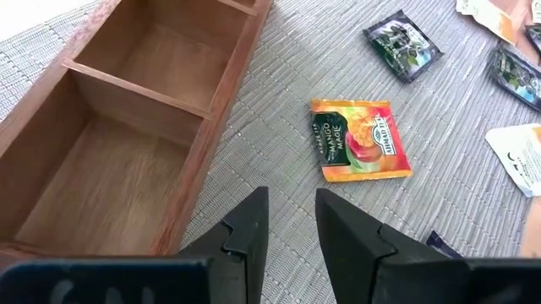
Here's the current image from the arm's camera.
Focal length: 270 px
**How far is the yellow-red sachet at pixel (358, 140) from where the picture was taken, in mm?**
Looks like 203 mm.

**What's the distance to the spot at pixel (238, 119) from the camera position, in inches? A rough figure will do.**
Estimated at 7 in.

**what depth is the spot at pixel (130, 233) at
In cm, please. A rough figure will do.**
Roughly 14 cm.

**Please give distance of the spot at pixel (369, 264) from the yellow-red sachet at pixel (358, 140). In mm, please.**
Looks like 149 mm.

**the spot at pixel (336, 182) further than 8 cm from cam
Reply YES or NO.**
YES

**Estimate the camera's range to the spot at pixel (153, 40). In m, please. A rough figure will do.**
0.19 m, roughly.

